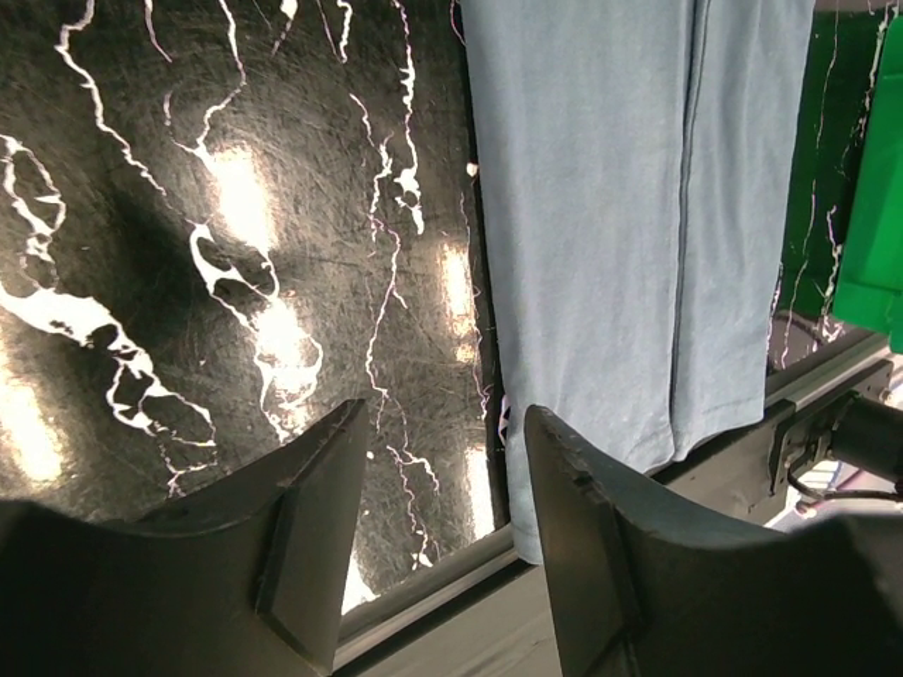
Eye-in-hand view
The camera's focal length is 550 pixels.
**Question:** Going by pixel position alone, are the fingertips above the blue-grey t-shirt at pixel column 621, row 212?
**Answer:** No.

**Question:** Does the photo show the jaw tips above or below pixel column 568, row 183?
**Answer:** Below.

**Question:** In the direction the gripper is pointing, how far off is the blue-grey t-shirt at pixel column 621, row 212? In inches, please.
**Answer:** 6.0 inches.

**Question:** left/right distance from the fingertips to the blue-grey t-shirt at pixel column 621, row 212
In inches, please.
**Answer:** Right by 3.4 inches.

